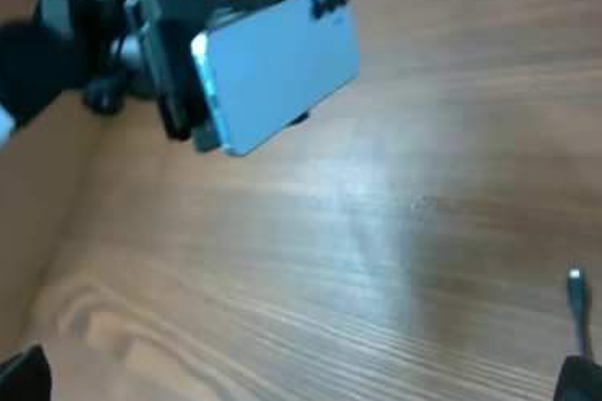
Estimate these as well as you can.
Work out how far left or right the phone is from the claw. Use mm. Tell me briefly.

Around 16 mm to the left.

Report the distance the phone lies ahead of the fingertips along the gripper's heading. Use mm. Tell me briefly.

About 241 mm along the axis.

